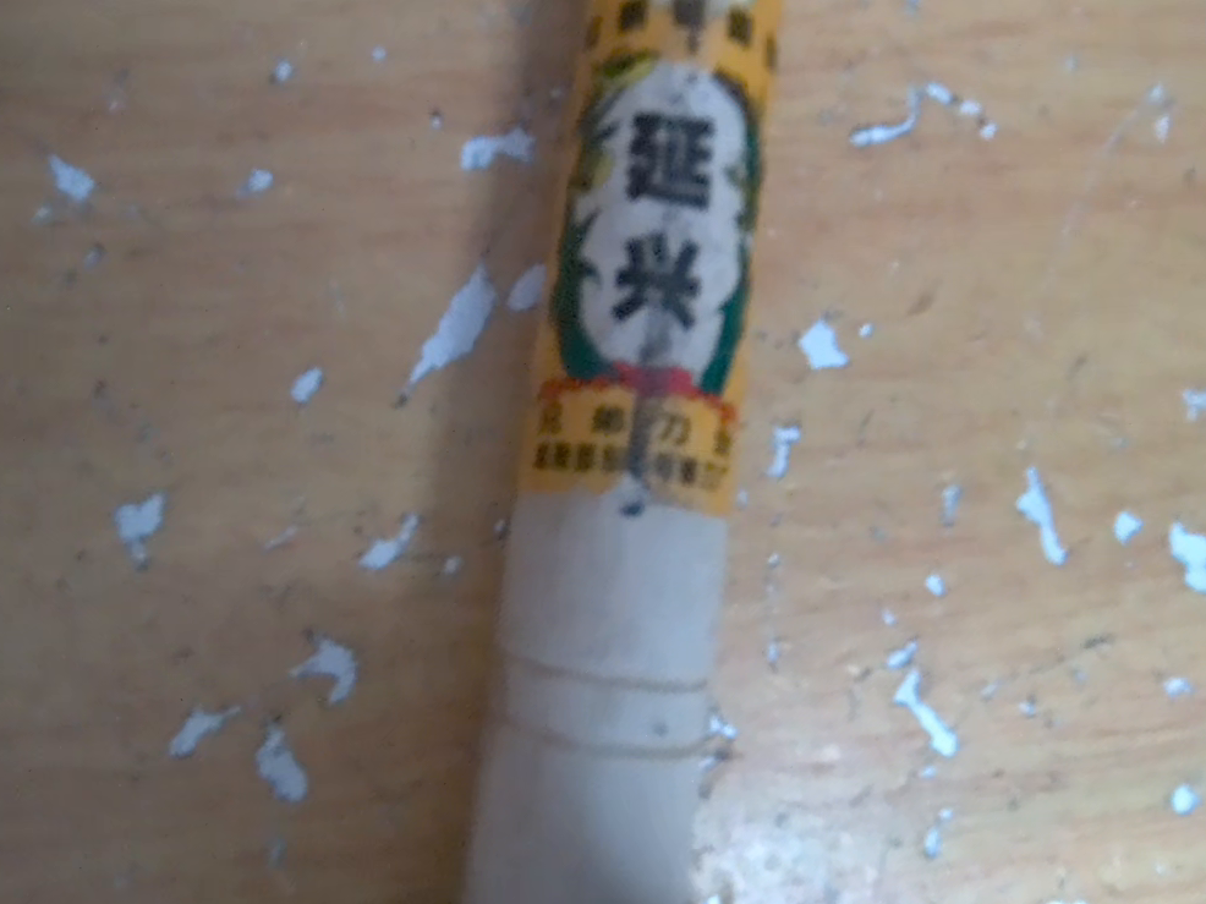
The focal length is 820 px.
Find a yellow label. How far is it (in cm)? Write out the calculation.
Pixel: (647, 310)
Edges: (573, 157), (762, 181)
Size in the image = √((762 - 573)² + (181 - 157)²) = 191 px
Physical size ≈ 2.0 cm
Distance from the camera = focal length × physical size / size in the image = 820 × 2.0 / 191 = 8.6 cm
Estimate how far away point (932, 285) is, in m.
0.105
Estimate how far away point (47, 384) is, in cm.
8.9
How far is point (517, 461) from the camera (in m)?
0.098
